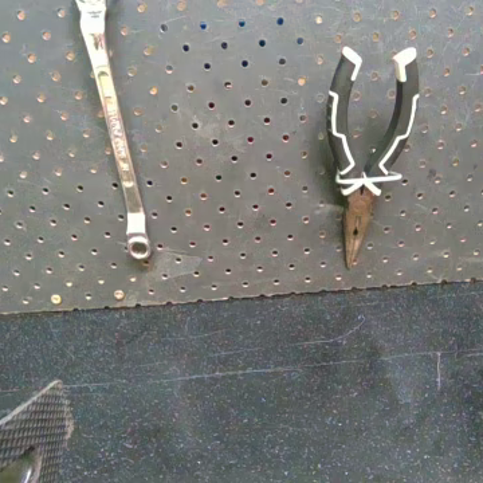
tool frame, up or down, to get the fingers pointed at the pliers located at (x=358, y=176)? down
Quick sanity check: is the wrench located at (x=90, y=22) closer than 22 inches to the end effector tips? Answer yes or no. yes
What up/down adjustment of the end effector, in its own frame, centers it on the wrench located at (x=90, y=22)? up by 3.0 inches
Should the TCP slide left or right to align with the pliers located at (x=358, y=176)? right
